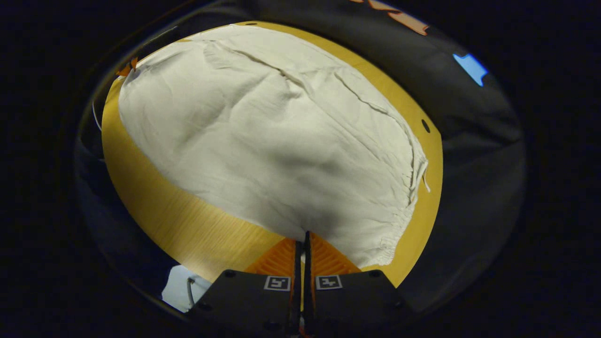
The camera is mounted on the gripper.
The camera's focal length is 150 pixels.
Going straight from the surface at (414, 236) to the surface at (206, 129) covers 15.1in.
The distance between the camera and the surface at (414, 236) comes out to 8.2in.
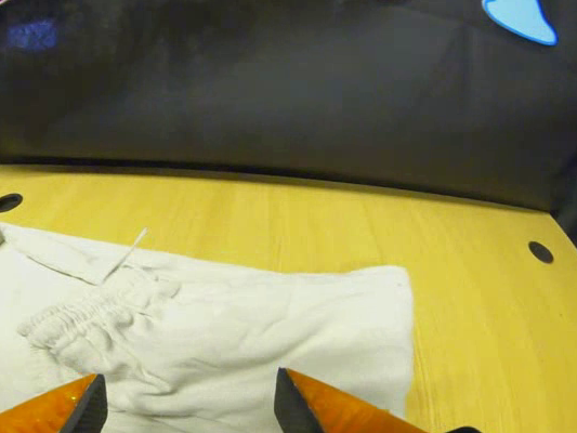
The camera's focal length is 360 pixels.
Going straight from the surface at (416, 394) to the surface at (396, 291) covers 4.4in.
The distance between the camera and the surface at (77, 187) comes out to 18.6in.
